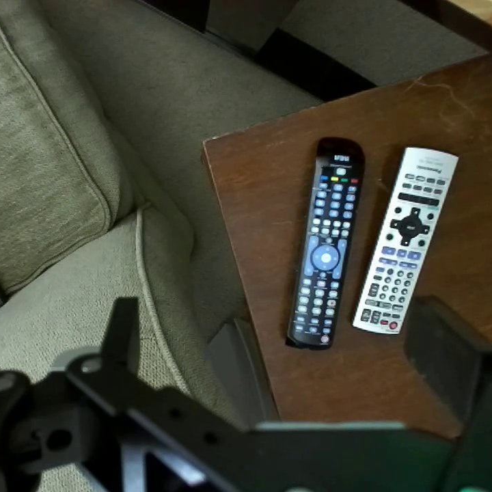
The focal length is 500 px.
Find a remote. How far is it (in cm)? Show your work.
Pixel: (426, 171)
Endpoints: (375, 332), (433, 150)
Apparent size = sqrt((433 - 375)^2 + (332 - 150)^2) = 191 px
Real size: about 19.2 cm
Distance from the camera = focal length * real size / apparent size = 500 * 19.2 / 191 = 50.3 cm
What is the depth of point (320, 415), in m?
0.576
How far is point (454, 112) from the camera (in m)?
0.495
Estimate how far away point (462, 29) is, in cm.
40.0
